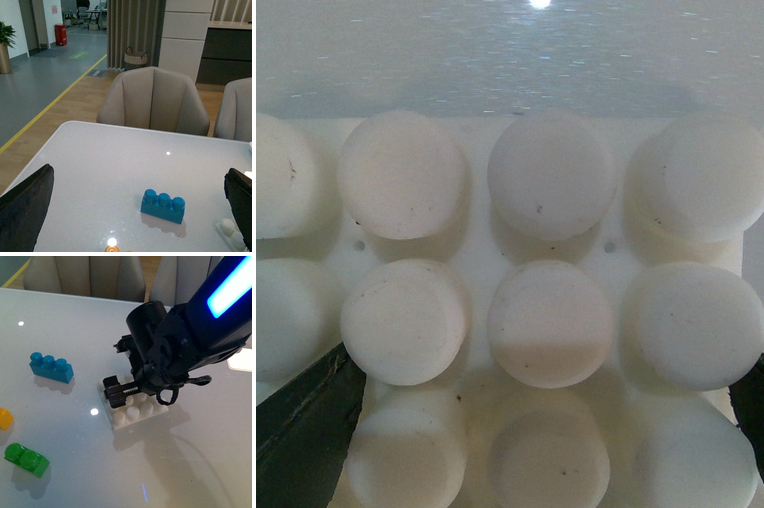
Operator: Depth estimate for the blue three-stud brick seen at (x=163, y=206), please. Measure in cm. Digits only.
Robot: 45.3
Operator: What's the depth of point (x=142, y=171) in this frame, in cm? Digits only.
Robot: 62.0
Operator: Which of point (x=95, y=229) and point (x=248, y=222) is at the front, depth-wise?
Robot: point (x=248, y=222)
